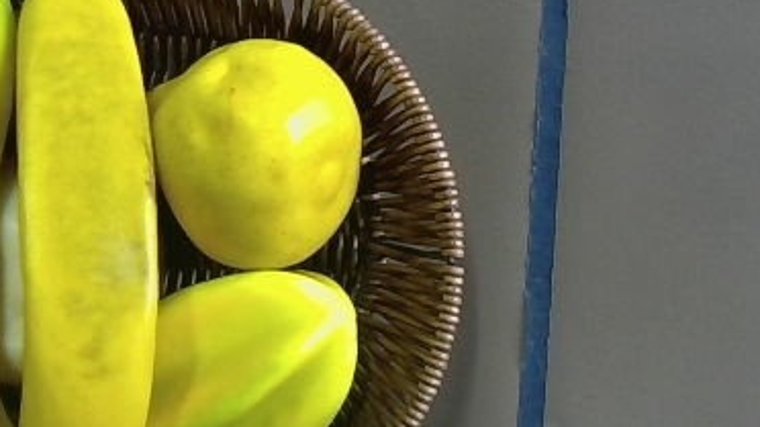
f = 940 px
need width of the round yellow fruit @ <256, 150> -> About 6.6 centimeters
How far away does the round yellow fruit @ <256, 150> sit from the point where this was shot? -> About 29.0 centimeters
